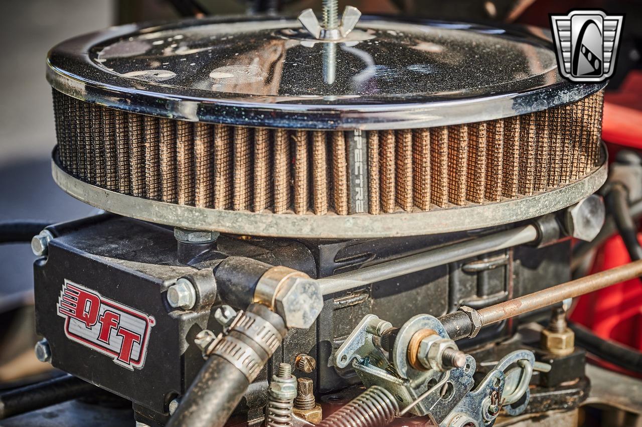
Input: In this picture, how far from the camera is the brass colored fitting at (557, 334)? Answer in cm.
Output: about 72.6 centimeters
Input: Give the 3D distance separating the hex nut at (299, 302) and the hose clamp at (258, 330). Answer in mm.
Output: about 22 millimeters
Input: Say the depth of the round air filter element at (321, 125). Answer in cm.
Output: about 58.4 centimeters
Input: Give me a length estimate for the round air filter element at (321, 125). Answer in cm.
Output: about 25.4 centimeters
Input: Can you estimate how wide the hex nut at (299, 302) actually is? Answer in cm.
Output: about 2.2 centimeters
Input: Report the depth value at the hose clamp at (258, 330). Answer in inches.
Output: about 22.5 inches
